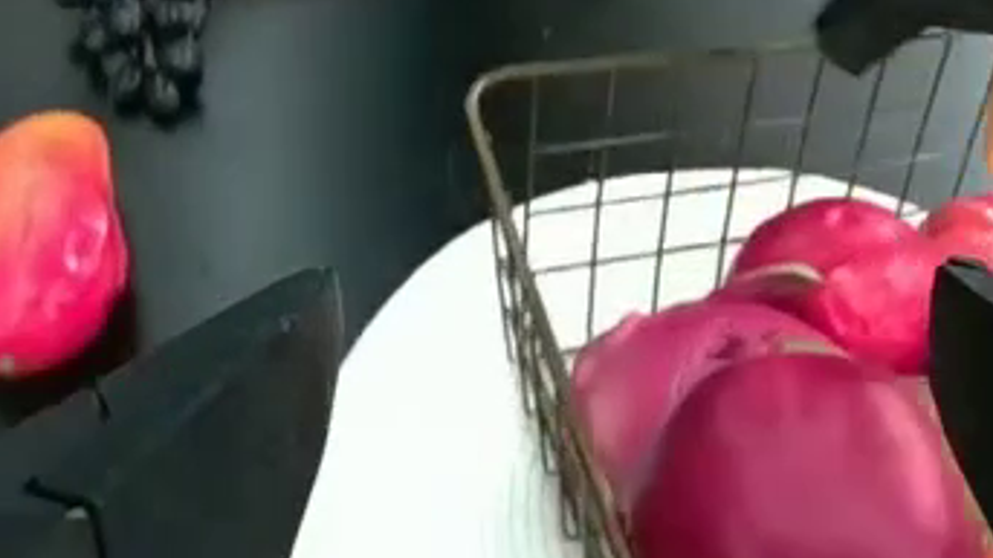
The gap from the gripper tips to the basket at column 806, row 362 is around five inches.
